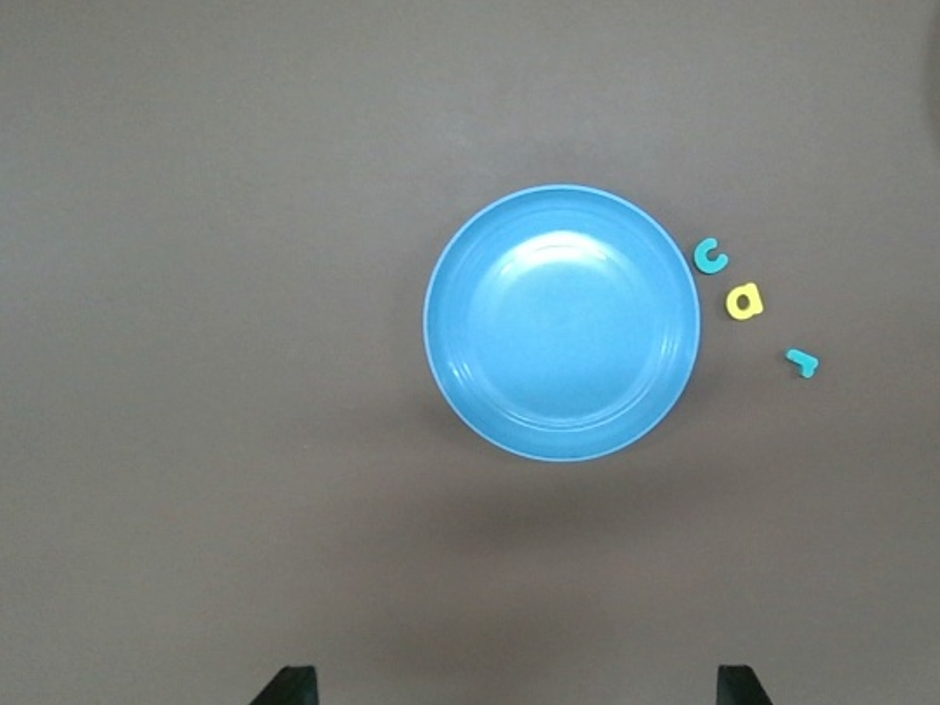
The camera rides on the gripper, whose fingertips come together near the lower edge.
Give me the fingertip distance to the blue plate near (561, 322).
Looks like 36.4 cm.
